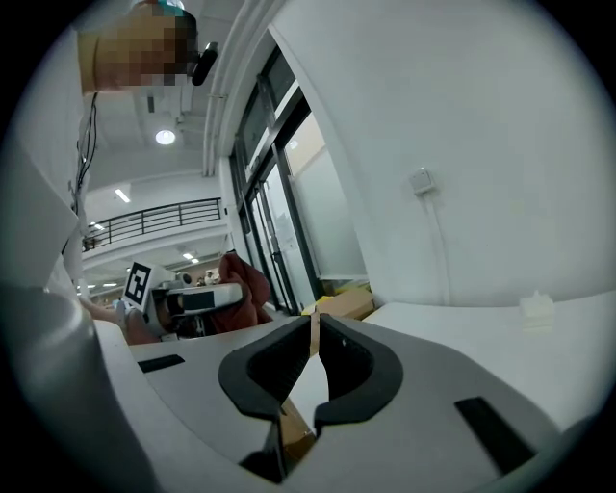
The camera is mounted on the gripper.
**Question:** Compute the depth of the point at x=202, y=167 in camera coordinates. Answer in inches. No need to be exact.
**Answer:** Roughly 152in from the viewpoint.

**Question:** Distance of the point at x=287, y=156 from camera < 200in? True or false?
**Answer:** True

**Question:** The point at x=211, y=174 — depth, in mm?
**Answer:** Roughly 4179mm.

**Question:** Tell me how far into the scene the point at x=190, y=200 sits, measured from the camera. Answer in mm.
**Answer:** That's 3625mm.

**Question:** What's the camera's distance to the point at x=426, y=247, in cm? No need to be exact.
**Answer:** Its depth is about 50cm.

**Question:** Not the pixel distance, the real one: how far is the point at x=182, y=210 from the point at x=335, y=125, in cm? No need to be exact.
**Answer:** It's about 492cm.

